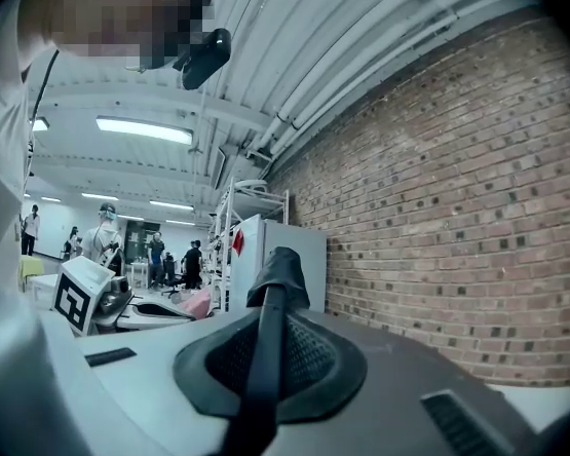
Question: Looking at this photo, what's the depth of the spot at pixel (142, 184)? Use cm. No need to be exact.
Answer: 301 cm

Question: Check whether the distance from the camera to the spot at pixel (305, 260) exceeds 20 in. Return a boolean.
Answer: True

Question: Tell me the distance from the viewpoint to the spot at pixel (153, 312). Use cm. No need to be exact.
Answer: 17 cm

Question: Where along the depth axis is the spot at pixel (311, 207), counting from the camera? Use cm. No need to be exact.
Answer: 144 cm

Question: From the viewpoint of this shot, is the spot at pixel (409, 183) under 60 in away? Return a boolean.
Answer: True

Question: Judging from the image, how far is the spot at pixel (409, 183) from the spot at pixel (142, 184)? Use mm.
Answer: 4983 mm

